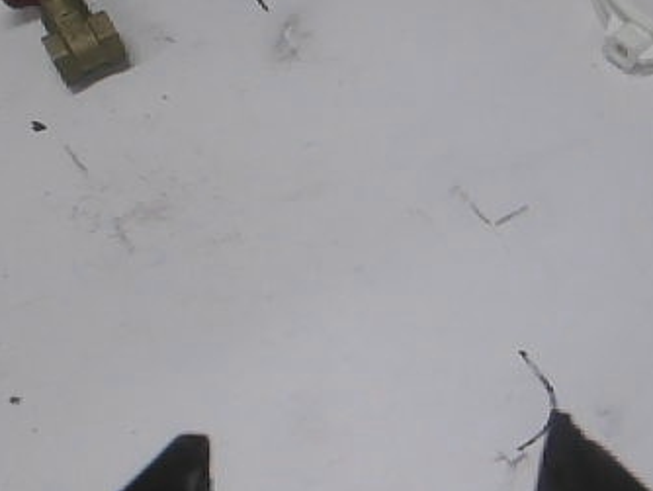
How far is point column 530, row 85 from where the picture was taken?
17.6 inches.
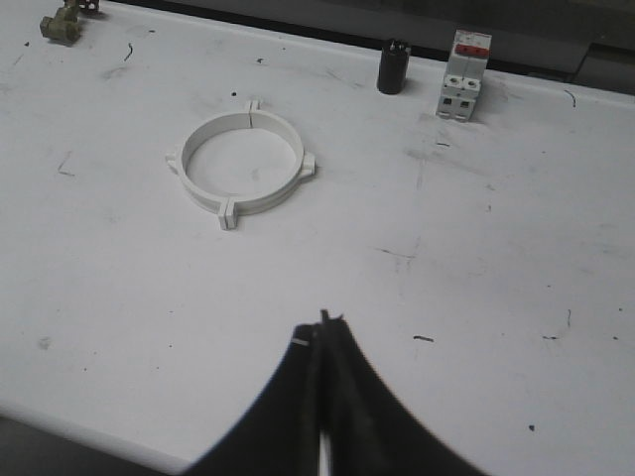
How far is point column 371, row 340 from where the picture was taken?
15.1 inches.
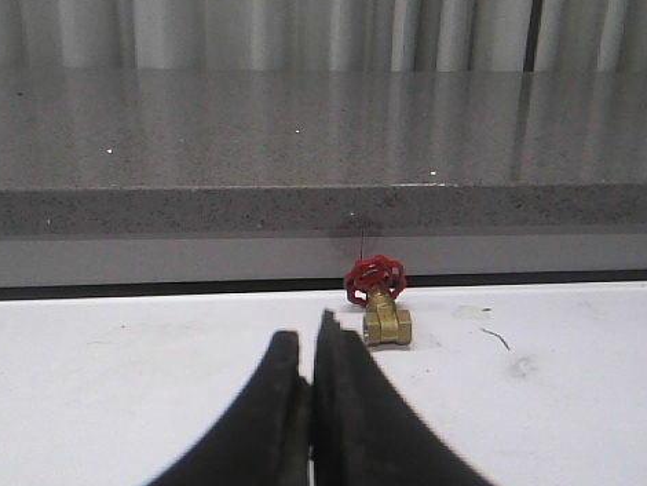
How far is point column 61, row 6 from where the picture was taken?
42.4 inches.
